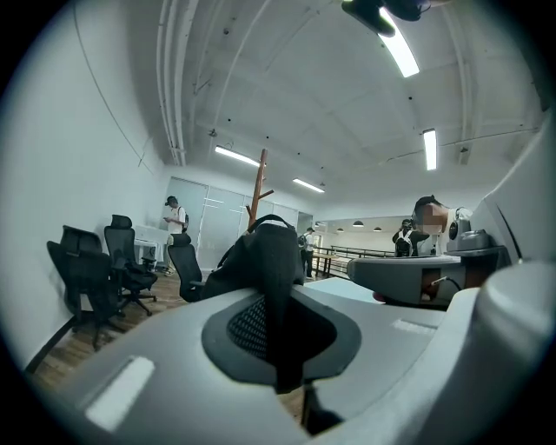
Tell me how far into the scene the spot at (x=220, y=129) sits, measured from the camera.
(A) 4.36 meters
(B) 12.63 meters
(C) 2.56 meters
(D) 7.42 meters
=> (C)
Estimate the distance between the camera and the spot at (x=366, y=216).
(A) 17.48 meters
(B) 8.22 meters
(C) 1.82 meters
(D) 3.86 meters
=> (D)
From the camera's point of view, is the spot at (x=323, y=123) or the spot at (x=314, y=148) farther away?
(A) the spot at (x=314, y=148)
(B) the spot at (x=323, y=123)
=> (A)
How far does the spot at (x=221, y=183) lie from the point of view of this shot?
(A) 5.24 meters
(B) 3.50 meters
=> (B)
